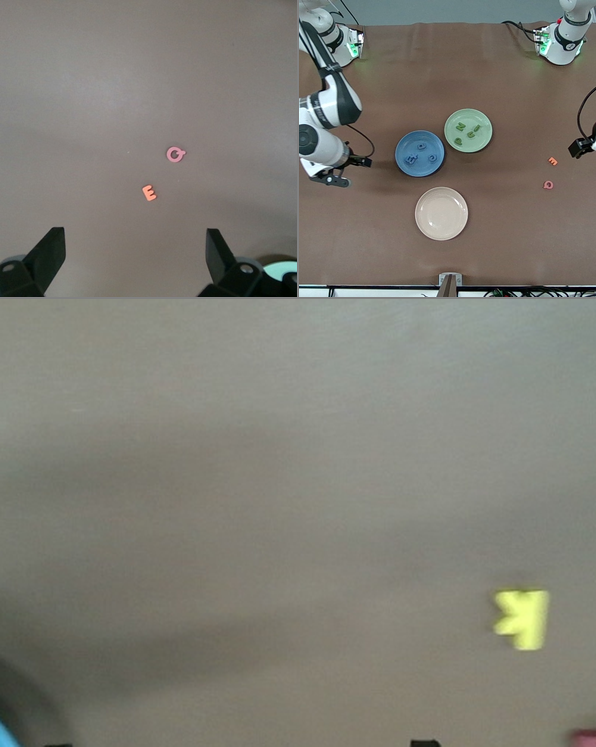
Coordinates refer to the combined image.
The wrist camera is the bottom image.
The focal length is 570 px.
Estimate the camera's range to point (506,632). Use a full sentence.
Relative to the camera, point (506,632) sits at a depth of 29.9 centimeters.
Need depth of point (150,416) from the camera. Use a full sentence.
The estimated depth of point (150,416) from the camera is 26.3 centimeters.
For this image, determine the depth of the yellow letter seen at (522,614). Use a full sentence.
Along the camera's viewing axis, the yellow letter seen at (522,614) is 29.7 centimeters out.
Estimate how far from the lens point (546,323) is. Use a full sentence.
Seen from the camera, point (546,323) lies at a depth of 27.2 centimeters.
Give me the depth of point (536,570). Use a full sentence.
From the viewpoint of this photo, point (536,570) is 30.0 centimeters away.
